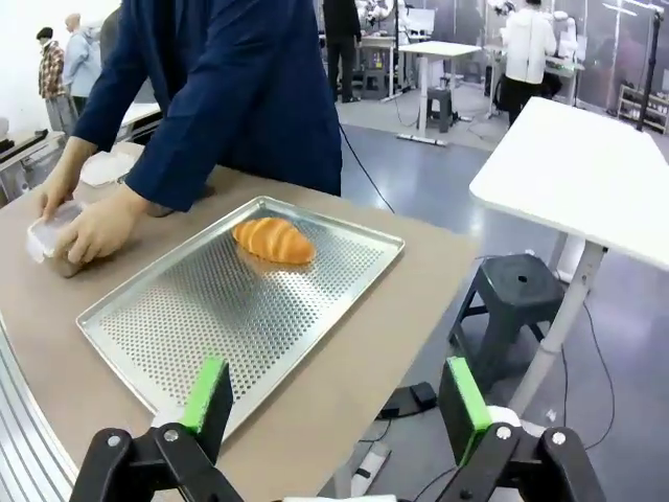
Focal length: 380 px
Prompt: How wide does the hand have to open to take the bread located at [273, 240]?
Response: about 65 mm

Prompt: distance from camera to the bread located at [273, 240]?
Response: about 534 mm

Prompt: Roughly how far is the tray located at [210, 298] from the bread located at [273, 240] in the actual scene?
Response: about 121 mm

